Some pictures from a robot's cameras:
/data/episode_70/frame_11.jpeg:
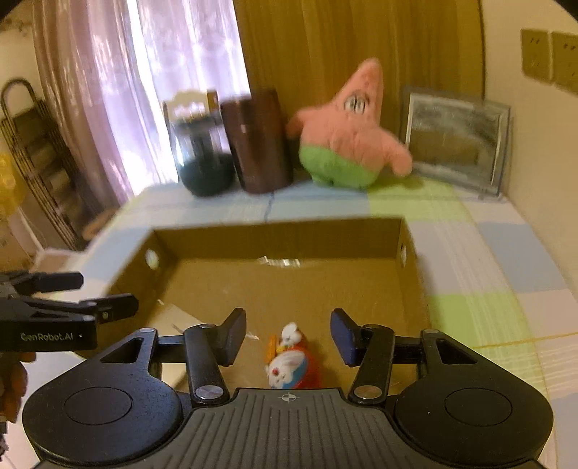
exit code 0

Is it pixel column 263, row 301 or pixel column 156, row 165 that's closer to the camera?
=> pixel column 263, row 301
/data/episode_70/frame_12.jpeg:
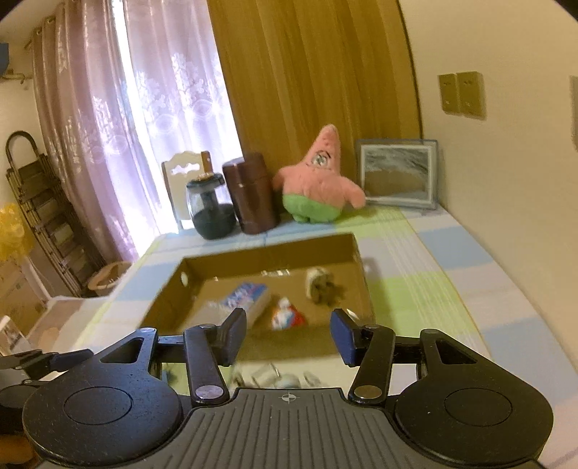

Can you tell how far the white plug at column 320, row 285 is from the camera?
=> 0.415 m
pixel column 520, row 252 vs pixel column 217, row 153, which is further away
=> pixel column 217, row 153
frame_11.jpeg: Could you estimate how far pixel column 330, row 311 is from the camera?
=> 0.289 m
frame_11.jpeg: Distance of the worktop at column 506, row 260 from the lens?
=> 0.290 m
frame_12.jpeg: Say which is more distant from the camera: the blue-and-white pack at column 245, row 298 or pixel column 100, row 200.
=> pixel column 100, row 200
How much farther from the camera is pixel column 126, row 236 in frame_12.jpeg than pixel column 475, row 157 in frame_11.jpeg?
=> 1.454 m
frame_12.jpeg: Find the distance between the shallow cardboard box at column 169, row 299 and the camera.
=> 0.451 m
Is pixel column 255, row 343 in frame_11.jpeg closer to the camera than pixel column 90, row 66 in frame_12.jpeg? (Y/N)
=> Y
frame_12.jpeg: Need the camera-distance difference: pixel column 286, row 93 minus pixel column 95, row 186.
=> -1.013 m
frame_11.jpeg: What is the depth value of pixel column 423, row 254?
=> 0.331 m
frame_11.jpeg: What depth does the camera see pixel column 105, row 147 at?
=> 1.476 m
